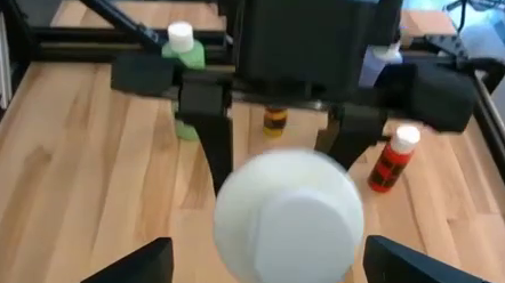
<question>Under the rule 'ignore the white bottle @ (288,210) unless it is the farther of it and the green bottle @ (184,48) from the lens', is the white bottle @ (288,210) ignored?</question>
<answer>yes</answer>
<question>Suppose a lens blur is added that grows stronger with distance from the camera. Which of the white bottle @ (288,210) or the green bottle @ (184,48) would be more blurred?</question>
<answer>the green bottle</answer>
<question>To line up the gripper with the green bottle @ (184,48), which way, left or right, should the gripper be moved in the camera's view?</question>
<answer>left</answer>
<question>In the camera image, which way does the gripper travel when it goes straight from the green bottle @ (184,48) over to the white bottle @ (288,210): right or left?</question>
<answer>right</answer>
